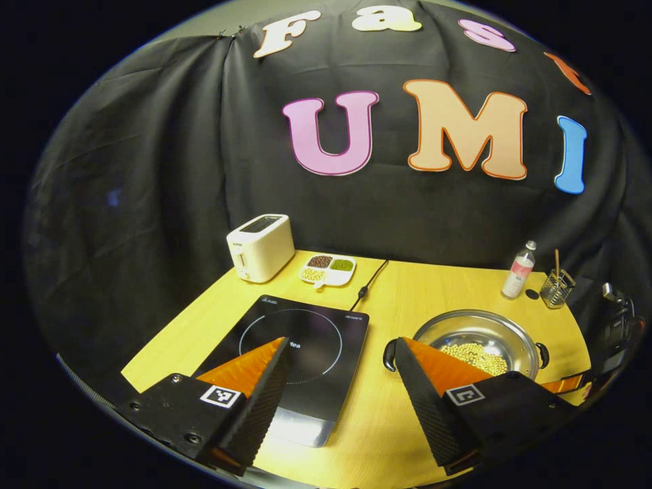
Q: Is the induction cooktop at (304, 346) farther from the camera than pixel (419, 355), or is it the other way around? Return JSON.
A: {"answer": "induction cooktop at (304, 346)"}
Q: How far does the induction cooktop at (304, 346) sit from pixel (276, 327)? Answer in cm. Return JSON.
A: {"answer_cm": 7.4}
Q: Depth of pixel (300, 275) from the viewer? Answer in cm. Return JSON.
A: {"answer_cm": 60.6}
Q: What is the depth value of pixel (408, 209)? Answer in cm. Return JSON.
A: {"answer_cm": 55.9}
